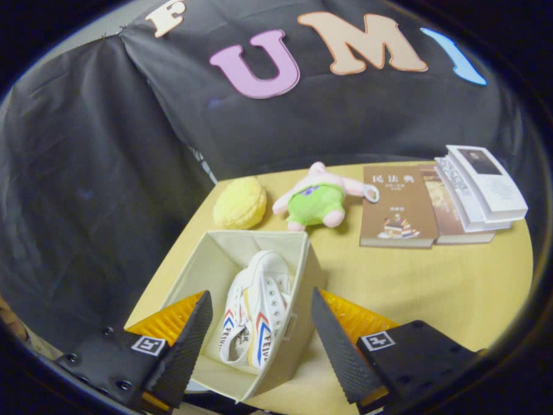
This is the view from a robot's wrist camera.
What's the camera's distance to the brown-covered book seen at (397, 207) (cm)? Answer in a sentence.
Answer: In camera coordinates, the brown-covered book seen at (397, 207) has a depth of 39.2 centimeters.
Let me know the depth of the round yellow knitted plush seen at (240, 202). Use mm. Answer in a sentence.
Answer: From where the picture was taken, the round yellow knitted plush seen at (240, 202) is about 529 millimeters away.
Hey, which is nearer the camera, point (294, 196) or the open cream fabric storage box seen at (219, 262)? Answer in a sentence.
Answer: Comparing how far point (294, 196) and the open cream fabric storage box seen at (219, 262) are from the camera, the nearer is the open cream fabric storage box seen at (219, 262).
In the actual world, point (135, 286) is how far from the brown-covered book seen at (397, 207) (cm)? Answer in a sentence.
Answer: The actual distance between point (135, 286) and the brown-covered book seen at (397, 207) is close to 90.5 centimeters.
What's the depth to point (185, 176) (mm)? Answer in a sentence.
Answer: Measured from the camera, point (185, 176) is 846 millimeters away.
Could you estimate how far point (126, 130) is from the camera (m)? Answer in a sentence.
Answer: In this image, the depth of point (126, 130) is roughly 0.621 meters.
